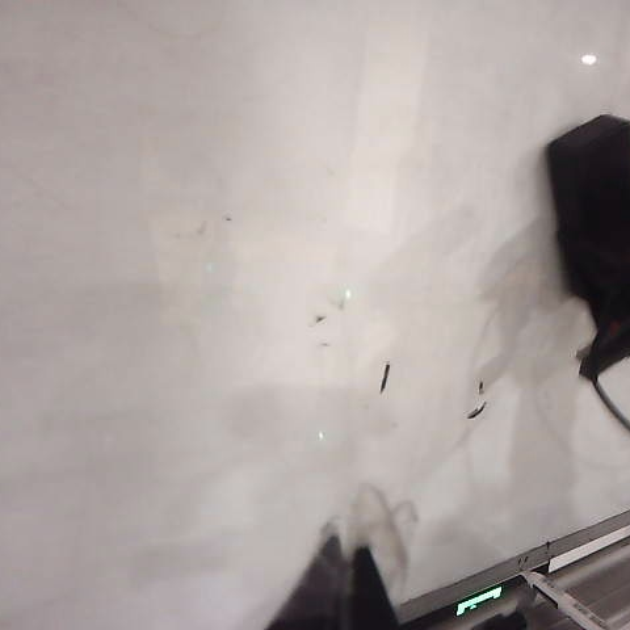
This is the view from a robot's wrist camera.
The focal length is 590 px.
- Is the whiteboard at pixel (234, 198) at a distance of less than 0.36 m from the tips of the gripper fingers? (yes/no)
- yes
